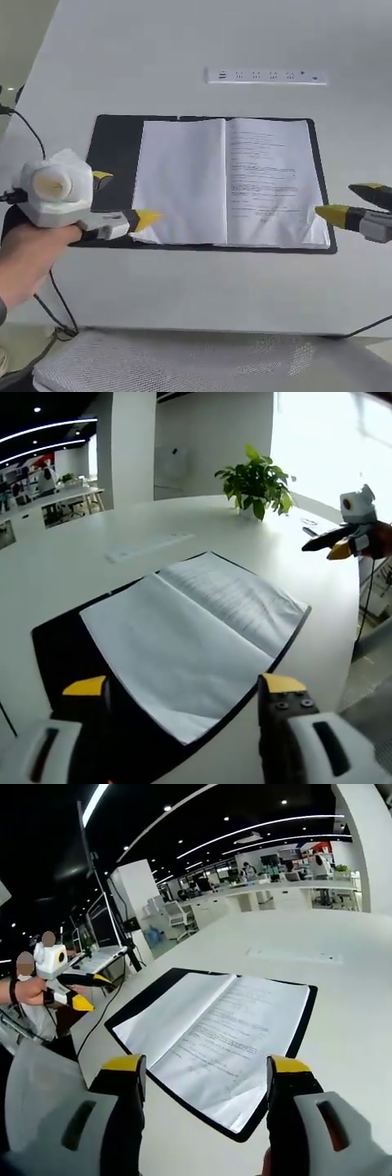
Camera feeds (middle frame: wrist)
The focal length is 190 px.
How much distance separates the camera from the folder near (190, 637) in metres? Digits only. 0.29
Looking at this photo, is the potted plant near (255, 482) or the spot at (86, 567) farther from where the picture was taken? potted plant near (255, 482)
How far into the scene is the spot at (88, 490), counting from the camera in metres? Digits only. 2.02
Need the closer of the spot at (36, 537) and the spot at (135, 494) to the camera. spot at (36, 537)
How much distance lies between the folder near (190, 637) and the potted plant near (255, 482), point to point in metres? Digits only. 0.78
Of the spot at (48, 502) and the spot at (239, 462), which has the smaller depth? spot at (48, 502)
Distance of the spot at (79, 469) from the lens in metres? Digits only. 4.87
